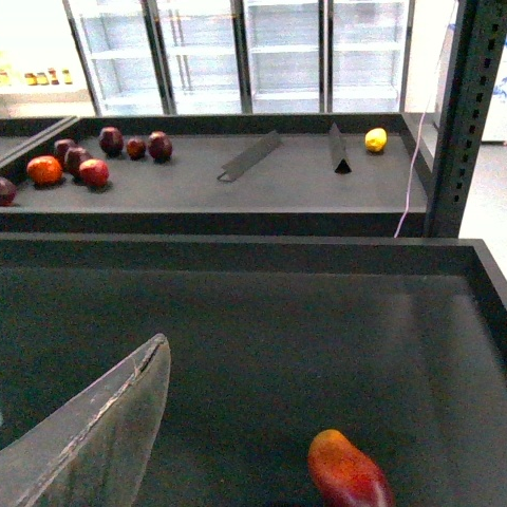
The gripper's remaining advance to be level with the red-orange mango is 192 mm.
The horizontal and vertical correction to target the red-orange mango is 29 mm right and 350 mm down.
